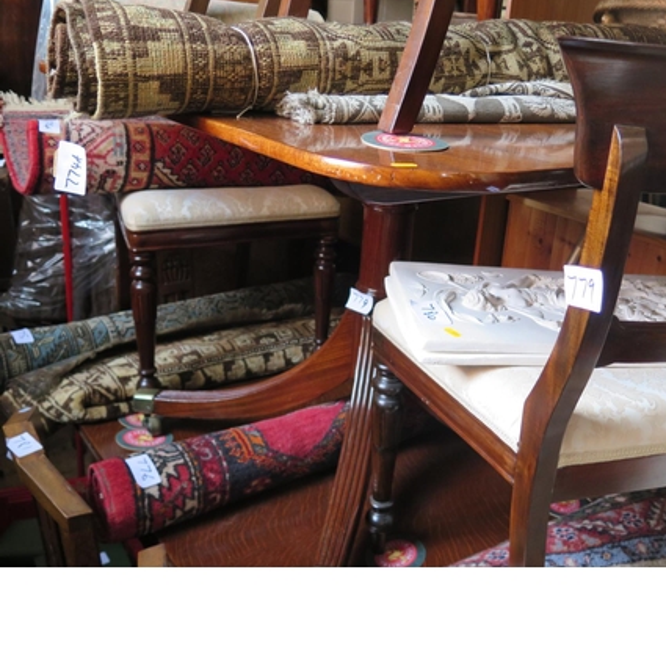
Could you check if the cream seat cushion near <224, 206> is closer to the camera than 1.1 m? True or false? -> False
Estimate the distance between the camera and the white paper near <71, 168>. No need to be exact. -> About 2.2 m
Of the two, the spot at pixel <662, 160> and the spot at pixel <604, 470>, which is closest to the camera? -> The spot at pixel <662, 160>
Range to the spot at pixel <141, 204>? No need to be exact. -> About 2.4 m
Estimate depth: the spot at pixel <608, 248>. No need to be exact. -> About 1.4 m
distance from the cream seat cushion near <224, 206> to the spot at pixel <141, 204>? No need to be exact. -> About 0.2 m
